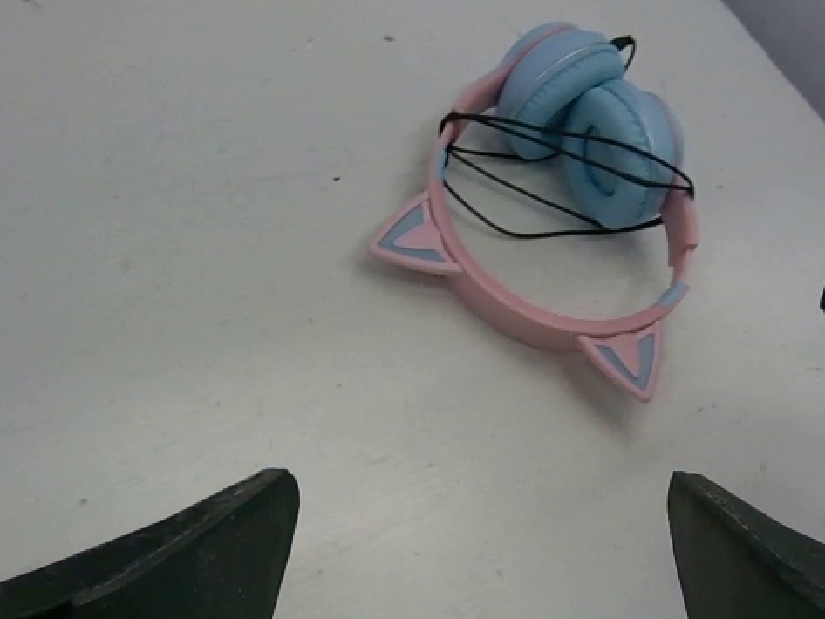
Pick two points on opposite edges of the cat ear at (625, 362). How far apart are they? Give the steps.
True size ≈ 3.4 cm
Edge pixels: (620, 336), (632, 394)
Size in pixels = √((632 − 620)² + (394 − 336)²) = 59 px
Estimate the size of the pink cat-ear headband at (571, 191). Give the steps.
True size ≈ 16.9 cm
Edge pixels: (445, 119), (687, 258)
Size in pixels = √((687 − 445)² + (258 − 119)²) = 279 px
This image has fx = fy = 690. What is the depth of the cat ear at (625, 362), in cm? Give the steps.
Depth = focal length × true size ÷ size in pixels = 690 × 3.4 ÷ 59 = 39.8 cm
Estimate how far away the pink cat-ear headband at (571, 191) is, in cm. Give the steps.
Depth = focal length × true size ÷ size in pixels = 690 × 16.9 ÷ 279 = 41.8 cm
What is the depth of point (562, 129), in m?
0.42
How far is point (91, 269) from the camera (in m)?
0.32
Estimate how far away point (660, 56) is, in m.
0.58
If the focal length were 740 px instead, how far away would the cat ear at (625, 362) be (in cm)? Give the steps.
Depth = focal length × true size ÷ size in pixels = 740 × 3.4 ÷ 59 = 42.6 cm
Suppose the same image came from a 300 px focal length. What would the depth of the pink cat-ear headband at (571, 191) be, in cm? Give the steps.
Depth = focal length × true size ÷ size in pixels = 300 × 16.9 ÷ 279 = 18.2 cm
